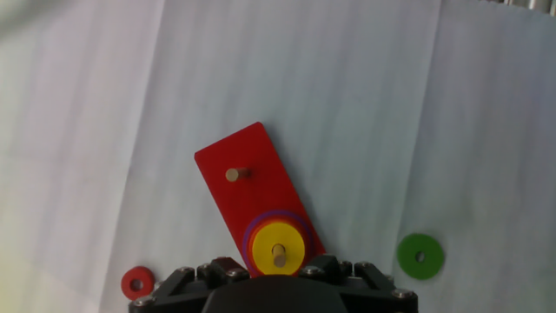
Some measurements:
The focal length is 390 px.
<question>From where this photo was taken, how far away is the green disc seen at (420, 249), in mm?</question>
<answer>304</answer>
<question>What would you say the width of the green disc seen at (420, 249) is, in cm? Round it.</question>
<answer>3</answer>
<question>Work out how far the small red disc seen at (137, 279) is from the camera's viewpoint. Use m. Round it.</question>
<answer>0.30</answer>
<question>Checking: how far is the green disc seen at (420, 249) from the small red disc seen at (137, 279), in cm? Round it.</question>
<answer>22</answer>
